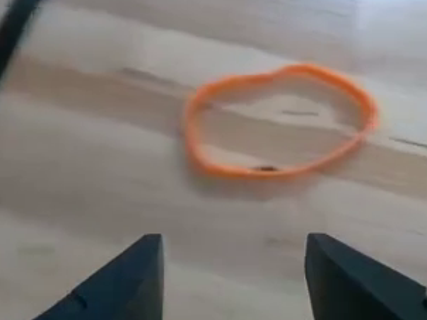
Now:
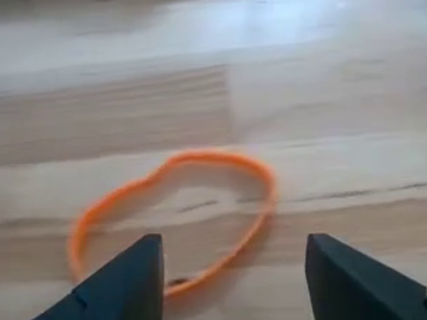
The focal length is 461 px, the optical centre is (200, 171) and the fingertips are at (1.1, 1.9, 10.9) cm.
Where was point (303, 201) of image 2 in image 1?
[391, 139]
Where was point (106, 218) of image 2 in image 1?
[219, 97]
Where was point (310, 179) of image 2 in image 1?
[402, 122]
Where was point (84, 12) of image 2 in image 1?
out of view
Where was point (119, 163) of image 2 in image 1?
[241, 53]
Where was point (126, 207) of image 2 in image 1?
[238, 93]
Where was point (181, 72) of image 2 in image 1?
out of view
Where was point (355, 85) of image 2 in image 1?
out of view
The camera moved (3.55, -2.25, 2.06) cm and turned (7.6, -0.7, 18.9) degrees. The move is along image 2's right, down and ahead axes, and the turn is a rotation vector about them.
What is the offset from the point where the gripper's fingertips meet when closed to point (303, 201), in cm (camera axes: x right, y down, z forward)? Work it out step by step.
In image 1: (391, 139)
Lens distortion: small
Without the rotation = (391, 139) rotated by (-7.6, 0.7, -18.9) degrees = (385, 138)
Parallax in x = 385 − 303 = 82 px
Pixels from centre = 385 − 200 = 185 px
Depth = (focal length × move right − pixels from centre × move ahead) / parallax = (461 × 3.55 − 185 × 2.06) / 82 = (1636.55 − 381.1) / 82 = 1255.45 / 82 = 15.3 cm
Right of the camera = (x − centre x) × depth / focal length = (303 − 200) × 15.3 / 461 = 3.4 cm
Down from the camera = (y − centre y) × depth / focal length = (201 − 171) × 15.3 / 461 = 1.0 cm
Offset = (right, down, depth) − fingertips = (3.4, 1.0, 15.3) − (1.1, 1.9, 10.9) = (2.3, -0.9, 4.4) cm
Is that point where the fingertips would close? no
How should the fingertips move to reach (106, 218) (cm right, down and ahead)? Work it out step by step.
In image 1: (219, 97)
Lens distortion: small
Without the rotation = (219, 97) rotated by (-7.6, 0.7, -18.9) degrees = (210, 155)
Parallax in x = 210 − 106 = 104 px
Pixels from centre = 210 − 200 = 10 px
Depth = (focal length × move right − pixels from centre × move ahead) / parallax = (461 × 3.55 − 10 × 2.06) / 104 = (1636.55 − 20.6) / 104 = 1615.95 / 104 = 15.5 cm
Right of the camera = (x − centre x) × depth / focal length = (106 − 200) × 15.5 / 461 = -3.2 cm
Down from the camera = (y − centre y) × depth / focal length = (218 − 171) × 15.5 / 461 = 1.6 cm
Offset = (right, down, depth) − fingertips = (-3.2, 1.6, 15.5) − (1.1, 1.9, 10.9) = (-4.3, -0.3, 4.6) cm
Is that point where the fingertips would close? no
